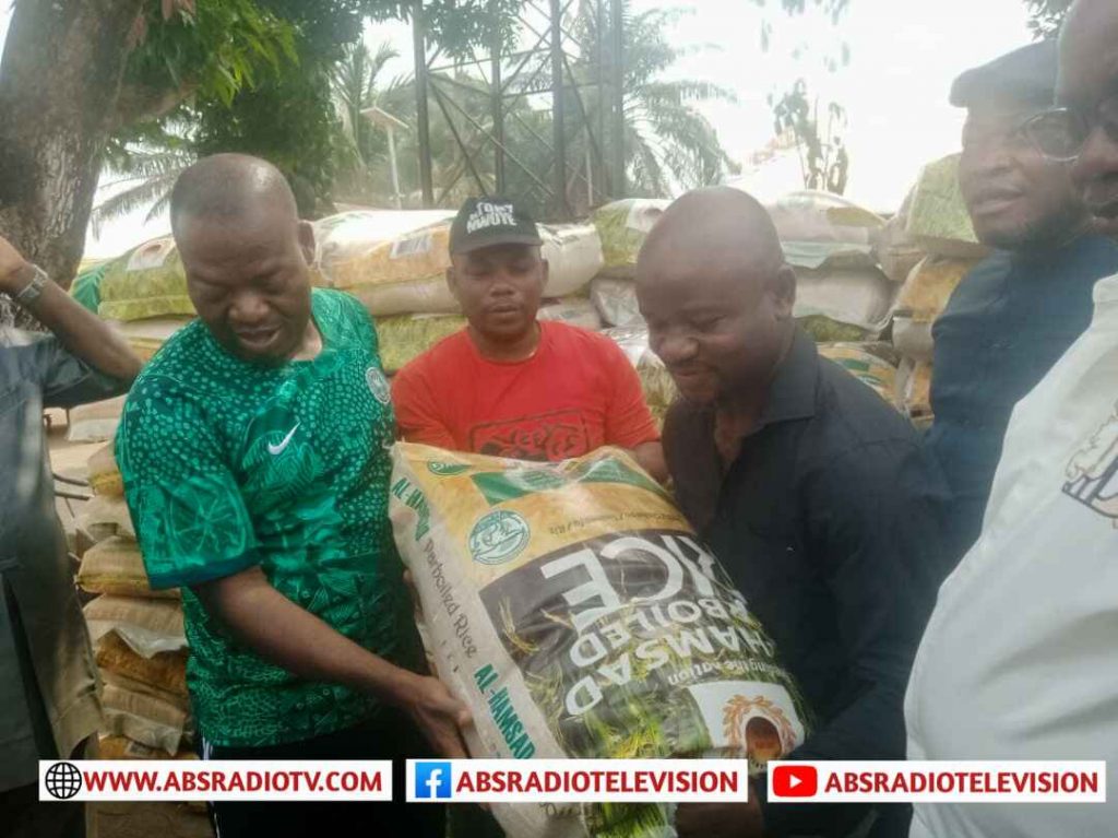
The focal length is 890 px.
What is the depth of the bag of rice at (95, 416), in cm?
384.2
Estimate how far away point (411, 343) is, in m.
3.607
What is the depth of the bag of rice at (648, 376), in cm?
295.1
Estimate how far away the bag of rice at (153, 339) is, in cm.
383.8
